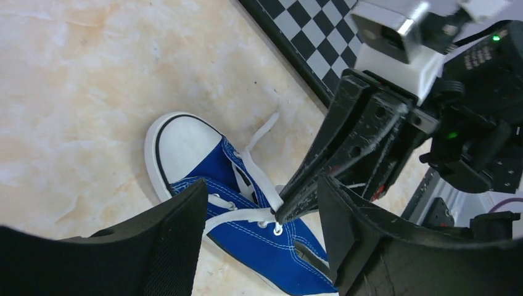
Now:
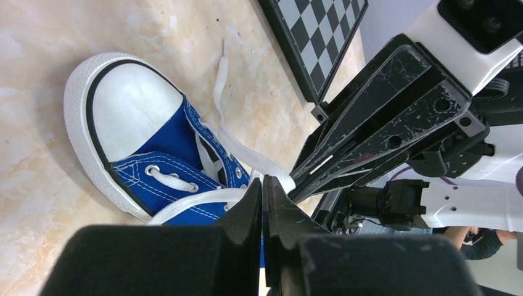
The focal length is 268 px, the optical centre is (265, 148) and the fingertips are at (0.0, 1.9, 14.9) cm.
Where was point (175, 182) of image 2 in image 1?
[216, 200]
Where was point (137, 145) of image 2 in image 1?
[188, 171]
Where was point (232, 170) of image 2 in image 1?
[260, 193]
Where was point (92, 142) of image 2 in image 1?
[158, 169]
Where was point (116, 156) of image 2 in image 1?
[174, 179]
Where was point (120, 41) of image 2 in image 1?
[183, 106]
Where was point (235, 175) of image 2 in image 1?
[264, 197]
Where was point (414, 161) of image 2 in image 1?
[447, 177]
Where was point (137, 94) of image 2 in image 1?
[187, 135]
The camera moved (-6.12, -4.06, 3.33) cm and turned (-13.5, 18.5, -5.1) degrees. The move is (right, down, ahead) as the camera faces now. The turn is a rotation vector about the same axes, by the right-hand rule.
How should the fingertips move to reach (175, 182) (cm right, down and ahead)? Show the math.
Same point in image 1: (216, 200)
Lens distortion: small
With the camera's turn undone = (216, 200) rotated by (13.5, -18.5, 5.1) degrees = (117, 129)
Disparity in x = 117 − 175 = -58 px
Pixels from centre = 117 − 265 = -148 px
Depth = (focal length × move right − pixels from centre × move ahead) ÷ disparity = (268 × (-6.12) − (-148) × 3.33) ÷ (-58) = (-1640.16 − (-492.84)) ÷ (-58) = -1147.32 ÷ (-58) = 19.8 cm
Right of the camera = (x − centre x) × depth ÷ focal length = (175 − 265) × 19.8 ÷ 268 = -6.6 cm
Down from the camera = (y − centre y) × depth ÷ focal length = (182 − 148) × 19.8 ÷ 268 = 2.5 cm
Offset = (right, down, depth) − fingertips = (-6.6, 2.5, 19.8) − (0.0, 1.9, 14.9) = (-6.6, 0.6, 4.9) cm
Between the fingers? no
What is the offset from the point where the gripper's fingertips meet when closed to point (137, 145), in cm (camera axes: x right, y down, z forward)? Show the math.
Same point in image 1: (188, 171)
Lens distortion: small
With the camera's turn undone = (188, 171) rotated by (13.5, -18.5, 5.1) degrees = (80, 93)
Disparity in x = 80 − 137 = -57 px
Pixels from centre = 80 − 265 = -185 px
Depth = (focal length × move right − pixels from centre × move ahead) ÷ disparity = (268 × (-6.12) − (-185) × 3.33) ÷ (-57) = (-1640.16 − (-616.05)) ÷ (-57) = -1024.11 ÷ (-57) = 18.0 cm
Right of the camera = (x − centre x) × depth ÷ focal length = (137 − 265) × 18.0 ÷ 268 = -8.6 cm
Down from the camera = (y − centre y) × depth ÷ focal length = (145 − 148) × 18.0 ÷ 268 = -0.2 cm
Offset = (right, down, depth) − fingertips = (-8.6, -0.2, 18.0) − (0.0, 1.9, 14.9) = (-8.6, -2.1, 3.1) cm
Between the fingers? no
